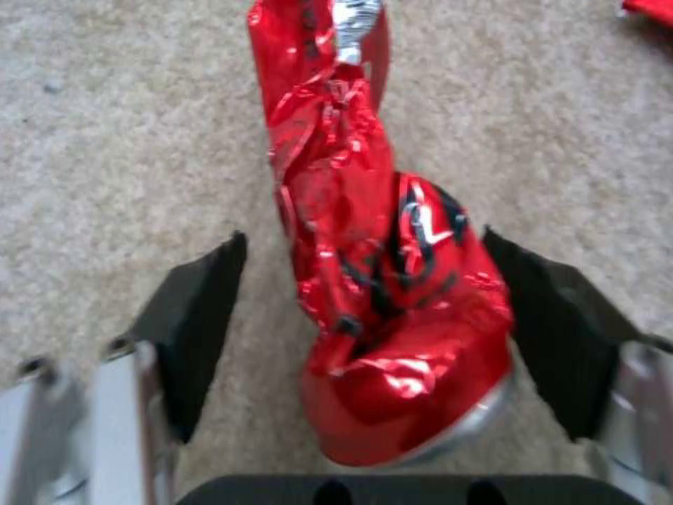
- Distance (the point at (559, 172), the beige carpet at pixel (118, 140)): 20.8 centimeters
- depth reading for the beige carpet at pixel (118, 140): 16.2 centimeters
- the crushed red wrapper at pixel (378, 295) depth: 8.5 centimeters
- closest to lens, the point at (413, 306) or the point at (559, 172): the point at (413, 306)
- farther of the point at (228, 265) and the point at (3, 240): the point at (3, 240)
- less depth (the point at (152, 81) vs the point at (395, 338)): the point at (395, 338)
